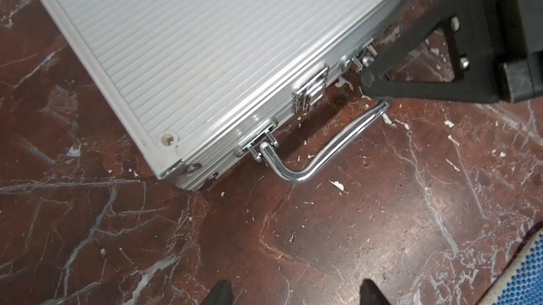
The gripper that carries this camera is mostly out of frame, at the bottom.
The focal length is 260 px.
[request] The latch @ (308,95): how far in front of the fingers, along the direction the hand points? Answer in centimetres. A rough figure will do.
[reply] 12cm
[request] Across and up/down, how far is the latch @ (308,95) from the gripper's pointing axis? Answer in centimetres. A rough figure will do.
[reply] 1cm to the right and 3cm up
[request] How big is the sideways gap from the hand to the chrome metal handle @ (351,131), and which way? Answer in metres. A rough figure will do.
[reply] 0.05m to the right
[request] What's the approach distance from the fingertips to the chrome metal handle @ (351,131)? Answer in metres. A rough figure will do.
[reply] 0.13m
